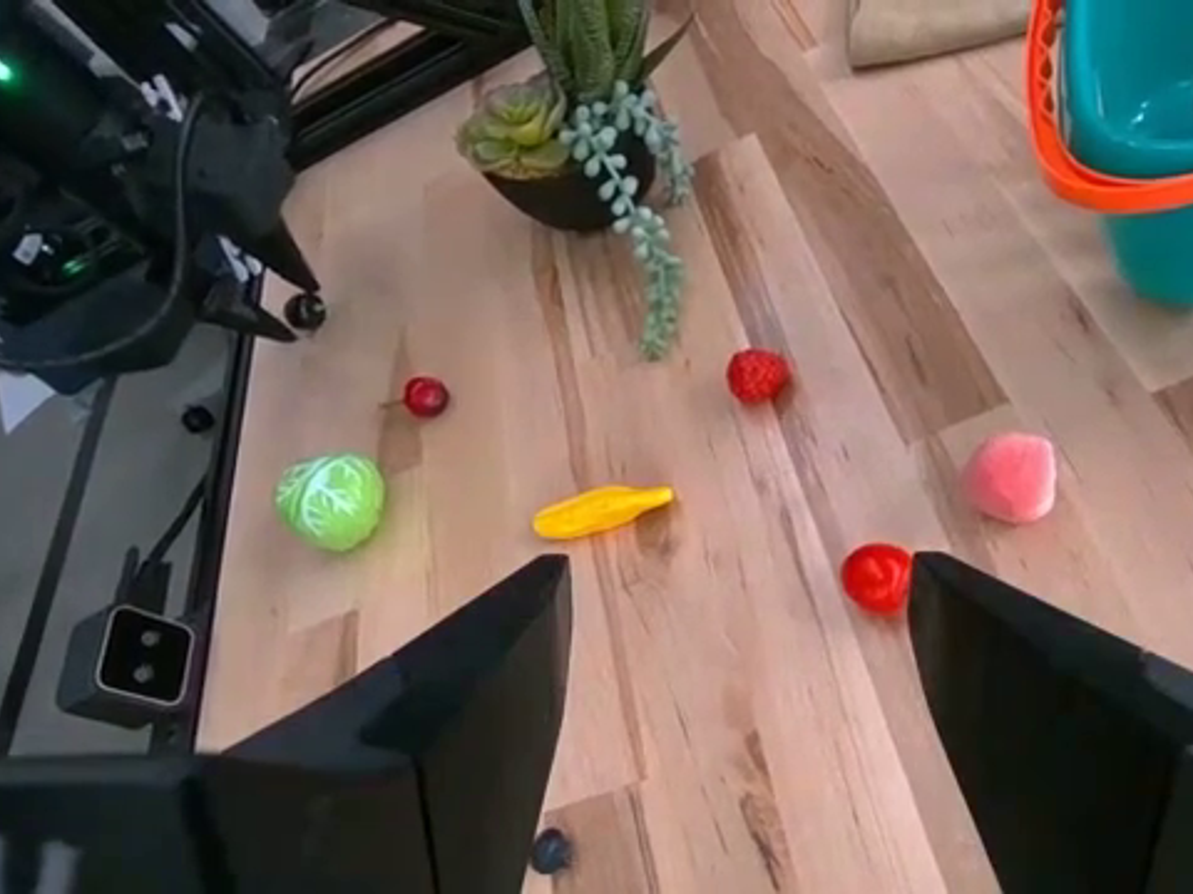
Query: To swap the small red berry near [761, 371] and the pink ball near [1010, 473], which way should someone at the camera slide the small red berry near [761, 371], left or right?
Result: right
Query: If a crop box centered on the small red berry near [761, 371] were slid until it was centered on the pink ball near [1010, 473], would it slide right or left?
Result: right
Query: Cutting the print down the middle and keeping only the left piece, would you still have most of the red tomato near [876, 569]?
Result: no
